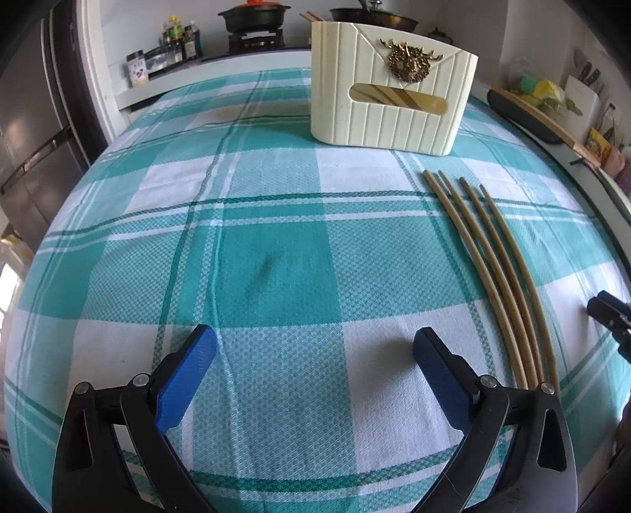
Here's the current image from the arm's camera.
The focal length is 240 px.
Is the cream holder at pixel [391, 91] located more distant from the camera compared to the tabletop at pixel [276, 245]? Yes.
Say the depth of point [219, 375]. 10.1 cm.
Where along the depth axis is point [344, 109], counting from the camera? 19.1 cm.
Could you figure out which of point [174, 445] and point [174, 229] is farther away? Point [174, 229].
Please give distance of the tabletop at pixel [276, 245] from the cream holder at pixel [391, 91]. 17.2 cm.
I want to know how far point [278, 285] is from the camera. 13.1 cm.
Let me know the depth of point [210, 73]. 44.2 cm.
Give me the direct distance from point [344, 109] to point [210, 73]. 51.4 cm.
